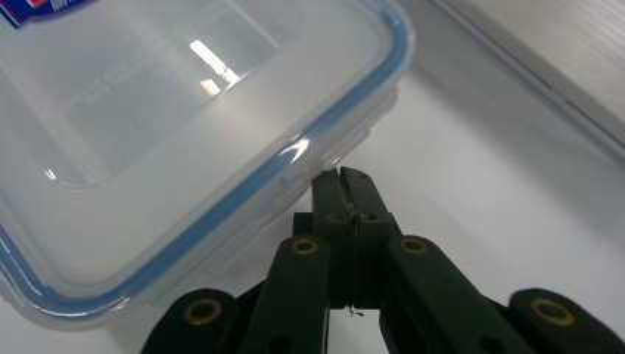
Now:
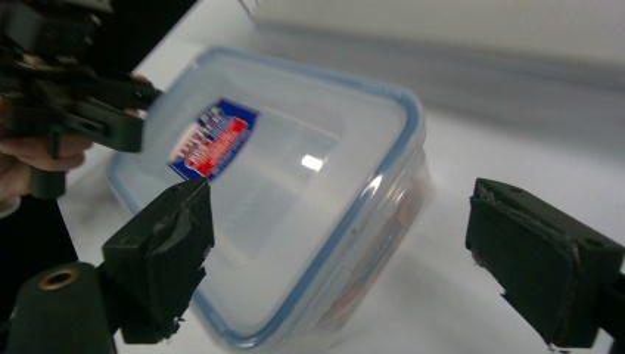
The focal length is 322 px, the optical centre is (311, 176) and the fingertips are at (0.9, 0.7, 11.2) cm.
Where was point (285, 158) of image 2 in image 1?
[189, 38]
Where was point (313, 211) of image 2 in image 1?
[224, 137]
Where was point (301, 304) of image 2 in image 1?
[178, 265]
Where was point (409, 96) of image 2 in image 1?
[401, 18]
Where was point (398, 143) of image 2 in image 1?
[372, 78]
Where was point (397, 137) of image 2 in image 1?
[371, 69]
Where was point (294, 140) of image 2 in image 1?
[206, 17]
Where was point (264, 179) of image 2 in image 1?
[149, 55]
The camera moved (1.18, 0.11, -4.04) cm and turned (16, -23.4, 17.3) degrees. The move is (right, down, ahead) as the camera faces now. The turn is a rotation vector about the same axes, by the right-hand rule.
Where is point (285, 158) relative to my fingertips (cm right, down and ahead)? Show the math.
In image 1: (189, 38)
Lens distortion: small
With the camera's turn undone = (189, 38) rotated by (-16, 23.4, -17.3) degrees = (310, 159)
Disparity in x = 310 - 285 = 25 px
Pixels from centre = 310 - 311 = -1 px
Depth = (focal length · move right - pixels from centre · move ahead) / disparity = (322 · 1.18 - (-1) · (-4.04)) / 25 = (379.96 - 4.04) / 25 = 375.92 / 25 = 15.0 cm
Right of the camera = (x - centre x) · depth / focal length = (285 - 311) · 15.0 / 322 = -1.2 cm
Down from the camera = (y - centre y) · depth / focal length = (158 - 176) · 15.0 / 322 = -0.8 cm
Offset = (right, down, depth) - fingertips = (-1.2, -0.8, 15.0) - (0.9, 0.7, 11.2) = (-2.1, -1.5, 3.8) cm
Would the fingertips close on that exact spot? no
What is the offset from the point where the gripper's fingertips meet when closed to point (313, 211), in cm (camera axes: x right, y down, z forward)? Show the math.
In image 1: (224, 137)
Lens distortion: small
With the camera's turn undone = (224, 137) rotated by (-16, 23.4, -17.3) degrees = (363, 235)
Disparity in x = 363 - 313 = 50 px
Pixels from centre = 363 - 311 = 52 px
Depth = (focal length · move right - pixels from centre · move ahead) / disparity = (322 · 1.18 - 52 · (-4.04)) / 50 = (379.96 - (-210.08)) / 50 = 590.04 / 50 = 11.8 cm
Right of the camera = (x - centre x) · depth / focal length = (313 - 311) · 11.8 / 322 = 0.1 cm
Down from the camera = (y - centre y) · depth / focal length = (211 - 176) · 11.8 / 322 = 1.3 cm
Offset = (right, down, depth) - fingertips = (0.1, 1.3, 11.8) - (0.9, 0.7, 11.2) = (-0.8, 0.6, 0.6) cm
Would the fingertips close on that exact spot? yes
